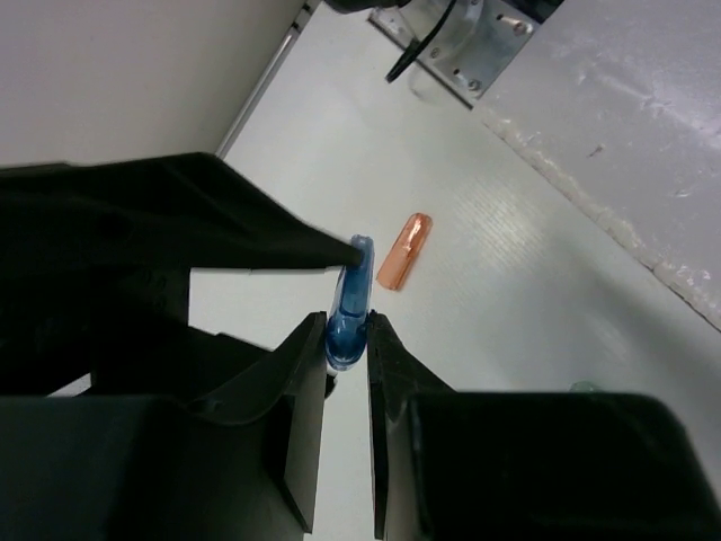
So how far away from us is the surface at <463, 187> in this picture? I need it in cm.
Approximately 43.2cm.
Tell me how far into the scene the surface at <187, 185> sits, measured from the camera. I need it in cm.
That's 15.9cm.
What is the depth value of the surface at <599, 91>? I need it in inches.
I'd say 14.1in.
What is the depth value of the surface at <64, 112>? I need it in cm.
I'd estimate 62.8cm.
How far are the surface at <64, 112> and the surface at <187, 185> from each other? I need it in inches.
~24.7in
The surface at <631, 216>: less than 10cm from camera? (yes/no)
No
